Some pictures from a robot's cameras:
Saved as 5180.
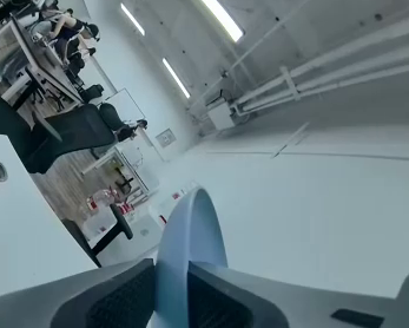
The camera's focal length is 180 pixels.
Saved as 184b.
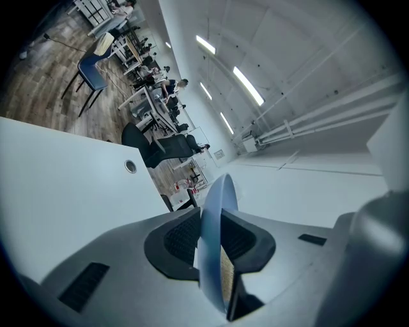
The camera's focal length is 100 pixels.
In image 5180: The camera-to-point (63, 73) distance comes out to 1.72 meters.
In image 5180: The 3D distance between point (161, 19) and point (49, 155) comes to 5.13 meters.
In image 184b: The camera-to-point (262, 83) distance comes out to 2.13 meters.
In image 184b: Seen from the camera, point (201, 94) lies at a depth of 4.96 meters.
